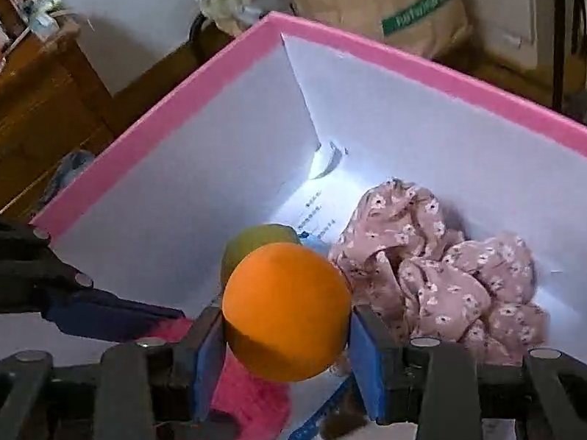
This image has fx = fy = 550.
camera-relative depth of the box seen at [306, 114] versus the orange ball: closer or farther? Answer: farther
In the robot's view, is the orange ball narrower than 2 inches? Answer: Yes.
Vertically in the frame, which direction is the box seen at [306, 114] from the orange ball: down or up? Answer: up
